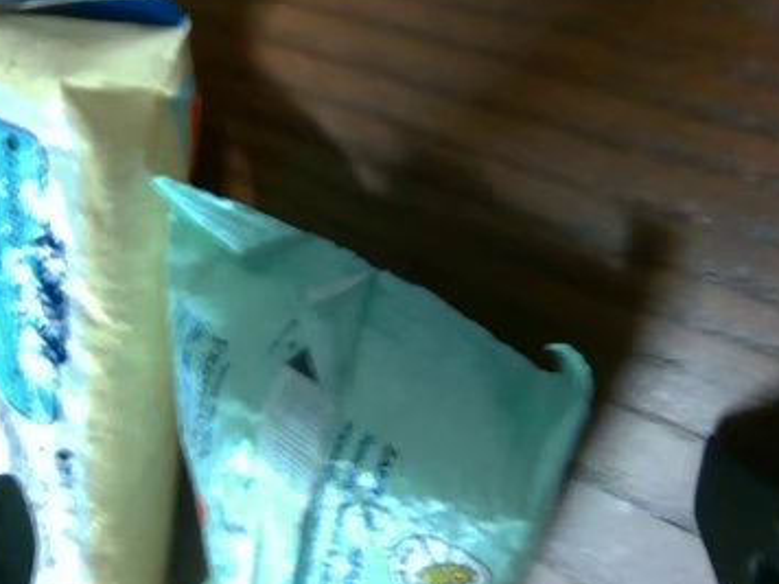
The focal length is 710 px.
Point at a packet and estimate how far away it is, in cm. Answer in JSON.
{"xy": [379, 431], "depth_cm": 9.4}
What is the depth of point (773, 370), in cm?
8.7
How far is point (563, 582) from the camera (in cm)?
11.7
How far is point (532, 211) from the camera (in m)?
0.10
